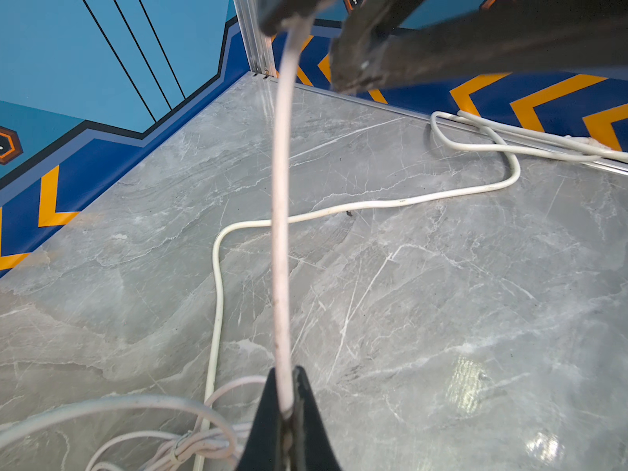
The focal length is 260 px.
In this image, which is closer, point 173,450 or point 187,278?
point 173,450

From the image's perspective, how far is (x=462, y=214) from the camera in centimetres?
31.7

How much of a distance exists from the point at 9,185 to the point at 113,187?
0.380ft

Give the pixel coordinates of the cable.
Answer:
[281, 204]

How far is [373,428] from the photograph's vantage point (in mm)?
217

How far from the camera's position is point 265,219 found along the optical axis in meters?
0.33

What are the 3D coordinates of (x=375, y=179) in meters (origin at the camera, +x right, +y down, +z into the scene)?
(0.078, -0.069, 0.353)

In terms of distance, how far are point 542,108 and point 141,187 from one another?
58.1 centimetres

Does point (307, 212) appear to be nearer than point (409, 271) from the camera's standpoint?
No

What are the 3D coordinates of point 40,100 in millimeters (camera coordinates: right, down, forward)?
(-352, -163, 301)

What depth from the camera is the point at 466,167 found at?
354 millimetres

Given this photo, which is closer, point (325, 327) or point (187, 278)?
point (325, 327)

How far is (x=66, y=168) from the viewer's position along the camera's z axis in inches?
13.87

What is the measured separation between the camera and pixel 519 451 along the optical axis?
0.21 metres

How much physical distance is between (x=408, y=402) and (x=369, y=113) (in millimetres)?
371

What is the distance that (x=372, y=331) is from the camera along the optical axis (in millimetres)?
255

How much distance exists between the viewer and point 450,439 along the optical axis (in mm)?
212

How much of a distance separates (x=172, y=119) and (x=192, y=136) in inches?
2.95
